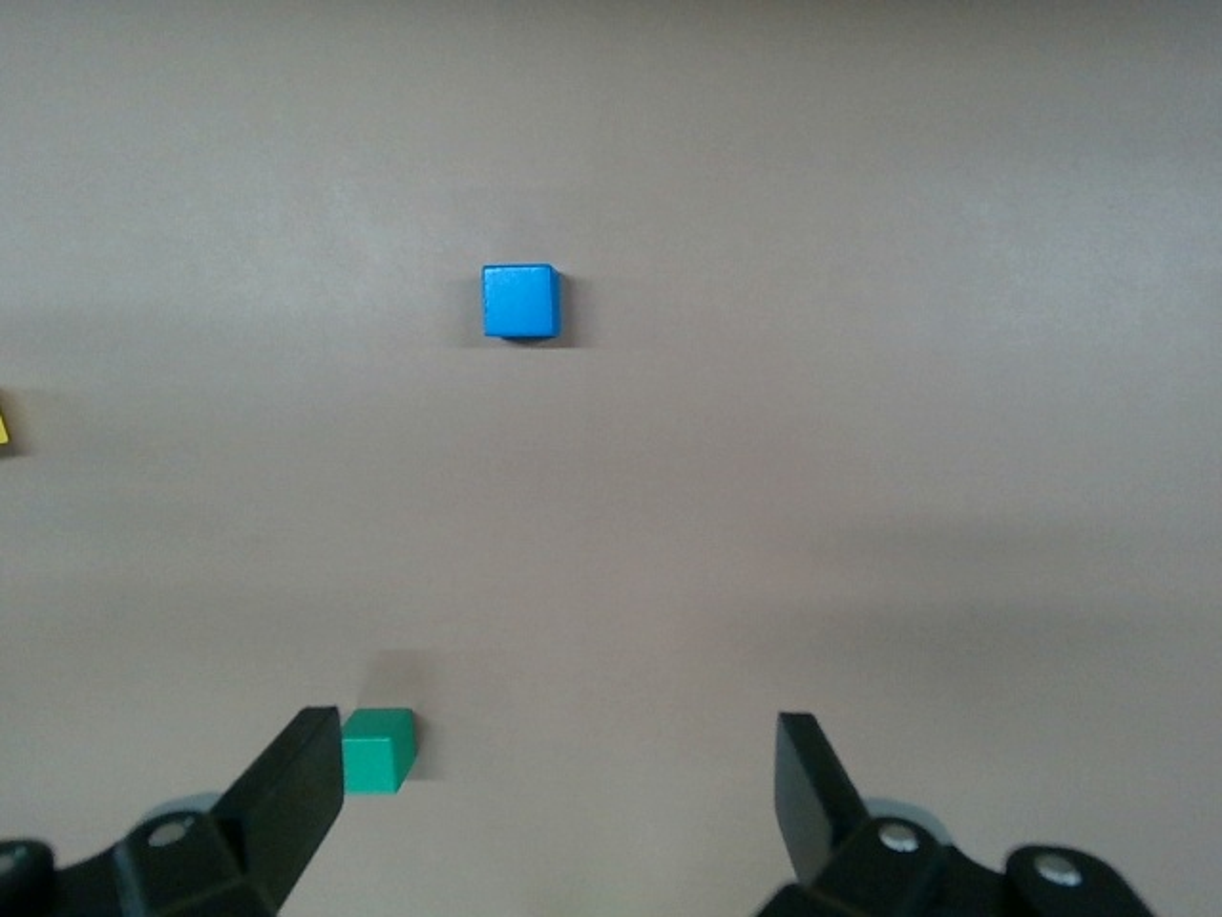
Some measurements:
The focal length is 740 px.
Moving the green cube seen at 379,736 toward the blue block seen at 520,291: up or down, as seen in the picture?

up

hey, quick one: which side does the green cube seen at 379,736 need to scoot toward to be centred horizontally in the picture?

right

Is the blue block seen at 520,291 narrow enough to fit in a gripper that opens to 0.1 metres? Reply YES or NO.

YES

